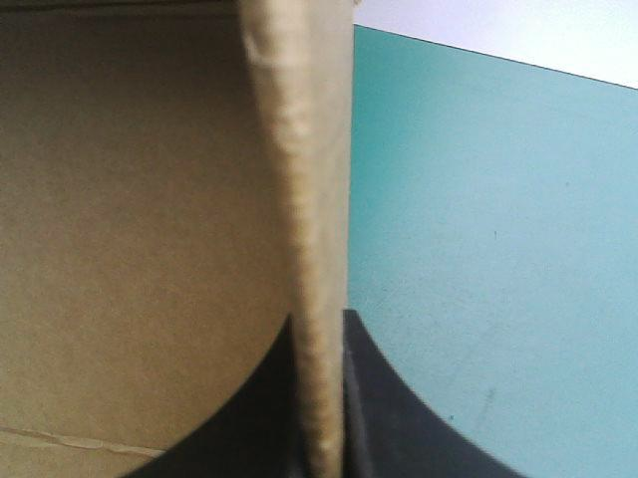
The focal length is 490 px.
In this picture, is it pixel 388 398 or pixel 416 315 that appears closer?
pixel 388 398

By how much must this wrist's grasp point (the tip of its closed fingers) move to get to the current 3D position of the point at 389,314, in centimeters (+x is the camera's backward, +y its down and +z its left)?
(-32.2, 5.7, -6.3)

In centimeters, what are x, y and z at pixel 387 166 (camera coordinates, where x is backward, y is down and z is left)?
(-52.1, -5.2, -7.3)

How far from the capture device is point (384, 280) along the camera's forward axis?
0.461 metres

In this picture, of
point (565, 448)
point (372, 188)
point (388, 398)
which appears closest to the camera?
point (388, 398)

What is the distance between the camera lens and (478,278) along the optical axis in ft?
1.472

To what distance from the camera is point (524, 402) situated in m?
0.395

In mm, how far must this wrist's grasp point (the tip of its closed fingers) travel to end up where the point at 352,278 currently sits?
346

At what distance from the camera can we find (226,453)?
0.210ft

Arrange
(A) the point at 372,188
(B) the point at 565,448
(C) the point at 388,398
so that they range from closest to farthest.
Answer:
(C) the point at 388,398 < (B) the point at 565,448 < (A) the point at 372,188

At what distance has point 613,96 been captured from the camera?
20.60 inches

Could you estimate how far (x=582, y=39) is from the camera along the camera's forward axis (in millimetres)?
562

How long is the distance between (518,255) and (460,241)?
53 mm

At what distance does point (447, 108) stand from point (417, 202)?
0.126 m

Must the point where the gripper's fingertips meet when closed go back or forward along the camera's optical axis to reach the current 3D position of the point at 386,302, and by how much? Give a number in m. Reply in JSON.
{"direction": "forward", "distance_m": 0.328}

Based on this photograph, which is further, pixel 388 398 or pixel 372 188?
pixel 372 188

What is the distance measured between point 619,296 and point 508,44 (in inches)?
12.19

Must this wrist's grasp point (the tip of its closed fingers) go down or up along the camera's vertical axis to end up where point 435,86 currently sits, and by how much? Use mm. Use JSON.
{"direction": "up", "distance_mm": 181}

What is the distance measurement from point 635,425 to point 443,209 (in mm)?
232

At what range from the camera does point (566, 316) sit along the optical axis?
16.64 inches

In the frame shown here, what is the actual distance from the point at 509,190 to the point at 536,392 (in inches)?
7.47

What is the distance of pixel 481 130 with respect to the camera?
0.525 meters

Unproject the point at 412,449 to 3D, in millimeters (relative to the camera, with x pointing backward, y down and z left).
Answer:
(-66, 31, -13)

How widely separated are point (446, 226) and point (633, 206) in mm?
171

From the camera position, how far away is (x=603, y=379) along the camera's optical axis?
39.5 cm

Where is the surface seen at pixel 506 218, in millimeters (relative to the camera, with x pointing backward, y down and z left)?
(-473, 3, -181)
